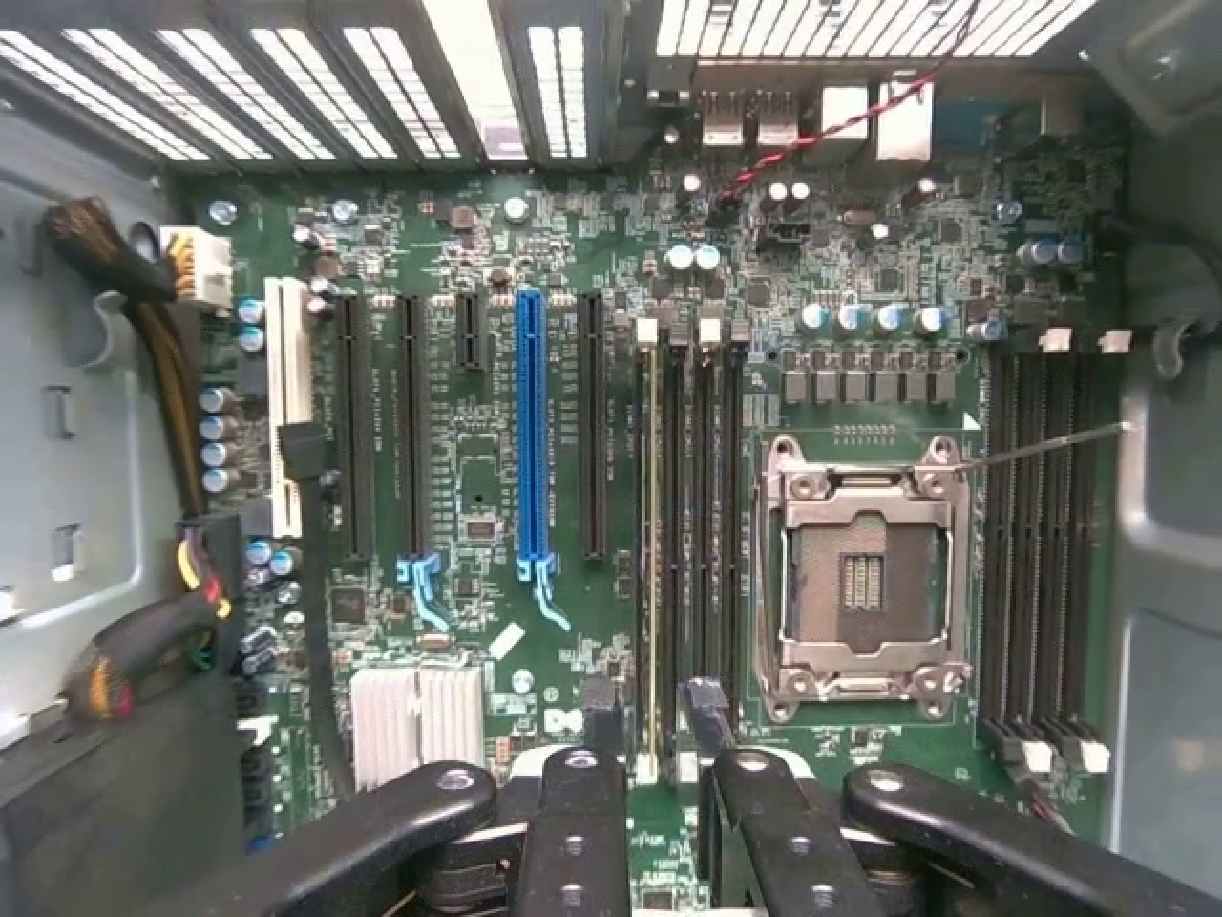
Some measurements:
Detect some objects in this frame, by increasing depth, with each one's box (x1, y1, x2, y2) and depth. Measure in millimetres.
1. black cable: [1104, 214, 1222, 300], 226 mm
2. white connector slot: [158, 225, 233, 315], 240 mm
3. black cable: [279, 422, 355, 800], 244 mm
4. white connector slot: [265, 277, 313, 539], 246 mm
5. black memory slot: [397, 296, 432, 558], 254 mm
6. black expansion slot: [454, 292, 489, 371], 254 mm
7. black memory slot: [334, 294, 374, 558], 255 mm
8. black memory slot: [577, 292, 607, 560], 257 mm
9. blue expansion slot: [516, 290, 569, 630], 257 mm
10. black memory slot: [1062, 355, 1106, 716], 262 mm
11. black memory slot: [632, 350, 655, 747], 262 mm
12. black memory slot: [1035, 355, 1075, 722], 263 mm
13. black memory slot: [978, 352, 1018, 743], 263 mm
14. black memory slot: [659, 325, 689, 758], 263 mm
15. green motherboard: [185, 130, 1125, 906], 263 mm
16. black memory slot: [718, 329, 748, 730], 267 mm
17. black memory slot: [1006, 355, 1044, 724], 267 mm
18. black memory slot: [691, 348, 720, 676], 268 mm

